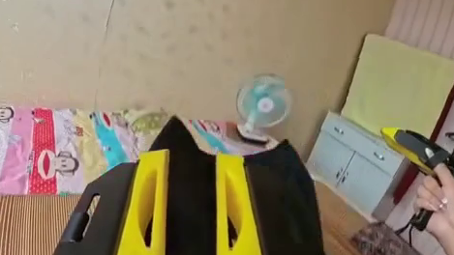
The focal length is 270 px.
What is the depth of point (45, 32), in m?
1.247
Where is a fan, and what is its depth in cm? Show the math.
Location: (264, 100)
Opposite edges: (237, 109), (289, 109)
Size in pixels = 289 - 237 = 52 px
Physical size ≈ 35.2 cm
Depth = focal length · physical size / size in pixels = 270 · 35.2 / 52 = 182.8 cm
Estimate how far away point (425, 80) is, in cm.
178.1
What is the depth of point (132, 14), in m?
1.426
